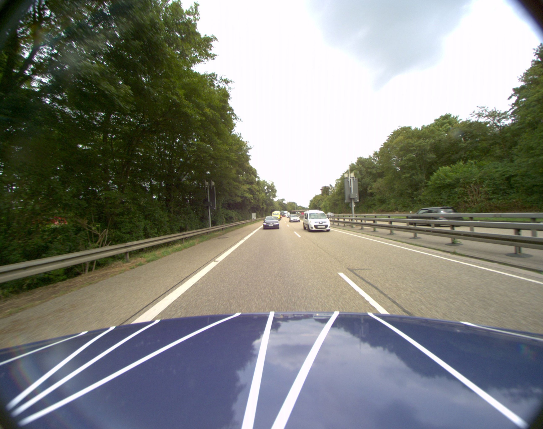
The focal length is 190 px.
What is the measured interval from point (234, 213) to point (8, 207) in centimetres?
2857

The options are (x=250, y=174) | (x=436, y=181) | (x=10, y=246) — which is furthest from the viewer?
(x=250, y=174)

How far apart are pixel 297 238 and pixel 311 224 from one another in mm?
4446

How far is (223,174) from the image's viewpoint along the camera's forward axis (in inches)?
597

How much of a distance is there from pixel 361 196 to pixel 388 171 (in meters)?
22.0

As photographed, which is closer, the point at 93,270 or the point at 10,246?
the point at 10,246

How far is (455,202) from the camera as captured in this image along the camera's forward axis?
84.2 feet

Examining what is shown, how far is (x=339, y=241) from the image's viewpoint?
440 inches

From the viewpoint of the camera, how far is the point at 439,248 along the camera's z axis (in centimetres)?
784

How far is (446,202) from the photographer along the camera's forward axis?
2690cm

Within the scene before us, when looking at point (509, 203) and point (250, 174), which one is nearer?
point (509, 203)

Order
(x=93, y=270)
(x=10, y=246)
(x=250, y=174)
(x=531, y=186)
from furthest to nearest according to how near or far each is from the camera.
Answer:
(x=250, y=174), (x=531, y=186), (x=93, y=270), (x=10, y=246)

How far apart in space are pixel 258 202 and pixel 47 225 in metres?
50.5

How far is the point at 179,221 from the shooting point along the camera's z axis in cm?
1508

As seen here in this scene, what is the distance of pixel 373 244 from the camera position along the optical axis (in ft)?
31.8

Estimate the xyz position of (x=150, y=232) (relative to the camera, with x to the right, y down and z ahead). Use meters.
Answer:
(-7.40, 0.97, 11.58)

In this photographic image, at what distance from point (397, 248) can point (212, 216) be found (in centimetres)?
1973

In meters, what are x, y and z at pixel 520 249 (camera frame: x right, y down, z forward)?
(6.74, 0.89, 5.18)

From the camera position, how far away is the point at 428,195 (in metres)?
30.4

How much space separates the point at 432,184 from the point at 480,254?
2767cm

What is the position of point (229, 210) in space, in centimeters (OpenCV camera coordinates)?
(-762, -101, 3346)

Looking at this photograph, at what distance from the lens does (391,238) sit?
431 inches
